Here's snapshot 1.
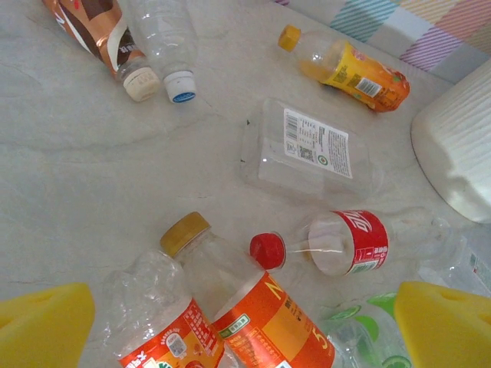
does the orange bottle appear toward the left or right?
Right.
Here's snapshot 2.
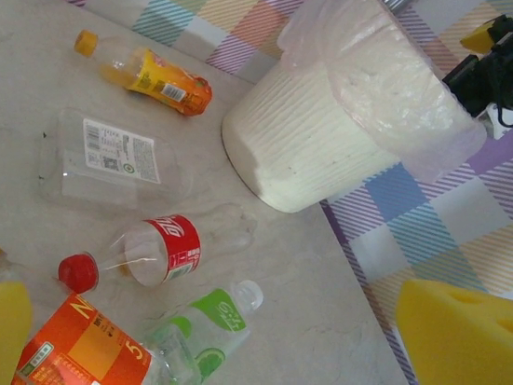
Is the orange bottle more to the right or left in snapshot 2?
Left.
